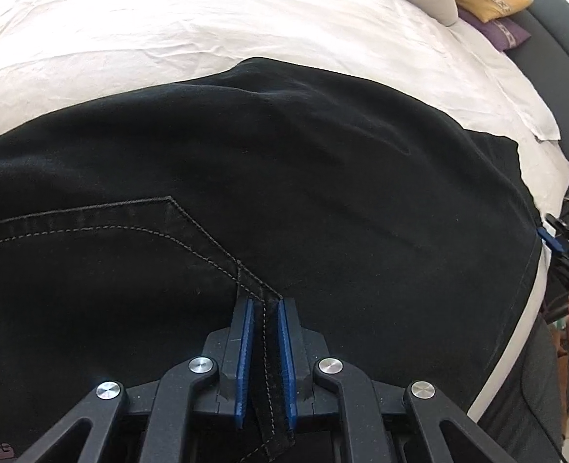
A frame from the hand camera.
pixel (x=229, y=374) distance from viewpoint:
0.073 m
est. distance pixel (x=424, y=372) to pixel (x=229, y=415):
0.142 m
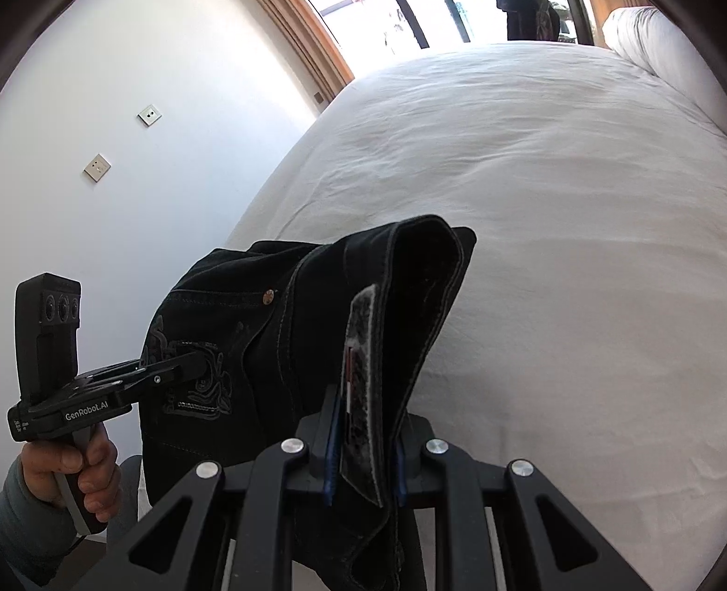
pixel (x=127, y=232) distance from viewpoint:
0.859 m
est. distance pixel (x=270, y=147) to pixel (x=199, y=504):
1.970 m
